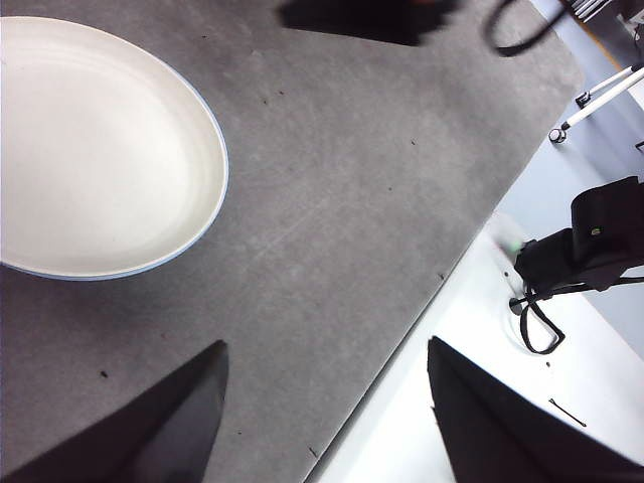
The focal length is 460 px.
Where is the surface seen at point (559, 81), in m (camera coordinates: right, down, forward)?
(0.385, -0.270, 0.769)

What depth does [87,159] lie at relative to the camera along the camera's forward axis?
32.4 centimetres

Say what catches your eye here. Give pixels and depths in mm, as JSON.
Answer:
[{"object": "black stand", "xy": [584, 242], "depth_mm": 443}]

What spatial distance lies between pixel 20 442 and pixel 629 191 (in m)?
0.502

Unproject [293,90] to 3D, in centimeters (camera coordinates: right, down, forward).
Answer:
(-3.7, -15.4, 46.4)

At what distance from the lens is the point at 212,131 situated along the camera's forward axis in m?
0.350

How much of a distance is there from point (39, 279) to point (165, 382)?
9.96 inches

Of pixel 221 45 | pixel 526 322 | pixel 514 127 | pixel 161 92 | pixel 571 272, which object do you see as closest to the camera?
pixel 161 92

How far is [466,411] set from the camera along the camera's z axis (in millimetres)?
93

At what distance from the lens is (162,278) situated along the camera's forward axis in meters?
0.337

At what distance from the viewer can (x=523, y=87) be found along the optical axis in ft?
2.295

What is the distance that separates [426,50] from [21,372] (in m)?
0.566

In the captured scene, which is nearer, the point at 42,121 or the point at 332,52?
the point at 42,121

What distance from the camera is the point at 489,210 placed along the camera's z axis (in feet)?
1.806

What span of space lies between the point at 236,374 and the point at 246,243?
0.106m

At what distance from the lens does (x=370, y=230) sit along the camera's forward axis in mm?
449

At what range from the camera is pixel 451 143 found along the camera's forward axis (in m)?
0.563

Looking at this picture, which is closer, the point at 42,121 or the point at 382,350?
the point at 42,121
